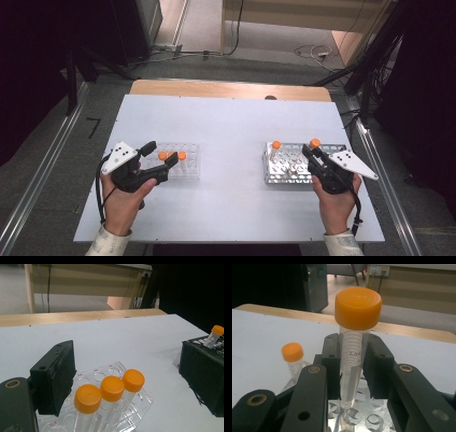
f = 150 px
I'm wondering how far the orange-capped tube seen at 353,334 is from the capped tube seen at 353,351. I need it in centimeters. 1.1 cm
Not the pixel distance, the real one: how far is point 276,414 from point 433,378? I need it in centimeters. 30.9 cm
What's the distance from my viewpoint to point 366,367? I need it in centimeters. 8.8 cm
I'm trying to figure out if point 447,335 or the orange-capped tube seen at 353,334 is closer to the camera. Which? the orange-capped tube seen at 353,334
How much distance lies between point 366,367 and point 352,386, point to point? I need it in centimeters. 2.1 cm
